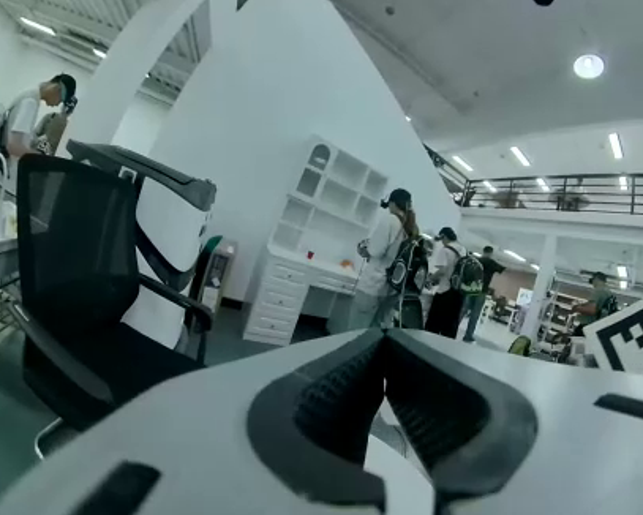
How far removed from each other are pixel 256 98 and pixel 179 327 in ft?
6.61

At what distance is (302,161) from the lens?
2.10 metres

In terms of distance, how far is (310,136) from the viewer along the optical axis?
2238 mm

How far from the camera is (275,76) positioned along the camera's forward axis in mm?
1982

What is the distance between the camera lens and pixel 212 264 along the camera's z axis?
1661 millimetres

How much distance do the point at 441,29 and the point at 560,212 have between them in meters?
4.59

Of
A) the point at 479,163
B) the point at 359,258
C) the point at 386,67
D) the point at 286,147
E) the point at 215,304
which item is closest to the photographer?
the point at 215,304

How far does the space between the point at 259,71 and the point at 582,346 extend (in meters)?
4.13

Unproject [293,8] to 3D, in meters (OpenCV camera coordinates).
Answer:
(-0.493, -2.654, 1.796)

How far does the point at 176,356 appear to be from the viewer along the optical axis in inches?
33.44

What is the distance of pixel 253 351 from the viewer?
1863 mm

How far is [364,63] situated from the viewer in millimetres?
2201

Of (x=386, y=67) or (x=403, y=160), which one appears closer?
(x=403, y=160)

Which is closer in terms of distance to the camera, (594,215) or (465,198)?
(594,215)

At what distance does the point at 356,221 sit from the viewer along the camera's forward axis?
2458 mm

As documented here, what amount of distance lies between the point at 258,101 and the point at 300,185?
92.9cm

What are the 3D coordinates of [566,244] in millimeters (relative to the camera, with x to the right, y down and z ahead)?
(4541, -35, 3026)

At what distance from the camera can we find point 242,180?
2.17 meters

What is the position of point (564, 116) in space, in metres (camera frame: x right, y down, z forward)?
(5.557, -3.140, 3.029)

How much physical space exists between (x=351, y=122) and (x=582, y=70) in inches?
160.21

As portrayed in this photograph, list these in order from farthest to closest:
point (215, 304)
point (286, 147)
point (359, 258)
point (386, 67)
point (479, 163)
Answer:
point (479, 163) > point (386, 67) > point (359, 258) > point (286, 147) > point (215, 304)

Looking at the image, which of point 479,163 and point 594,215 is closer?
point 594,215

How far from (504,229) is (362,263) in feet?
11.56
